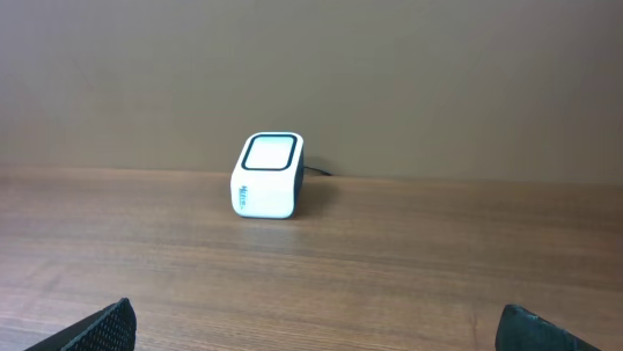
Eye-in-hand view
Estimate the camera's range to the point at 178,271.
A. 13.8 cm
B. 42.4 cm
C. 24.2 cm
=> B
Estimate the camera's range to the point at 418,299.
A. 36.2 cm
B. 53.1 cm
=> A
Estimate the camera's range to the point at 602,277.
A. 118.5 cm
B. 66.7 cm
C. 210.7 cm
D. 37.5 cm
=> D
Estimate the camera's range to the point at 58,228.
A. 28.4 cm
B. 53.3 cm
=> B
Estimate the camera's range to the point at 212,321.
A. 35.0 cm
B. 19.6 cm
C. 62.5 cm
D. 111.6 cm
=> A
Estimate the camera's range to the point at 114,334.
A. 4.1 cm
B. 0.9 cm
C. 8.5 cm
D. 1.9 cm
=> C
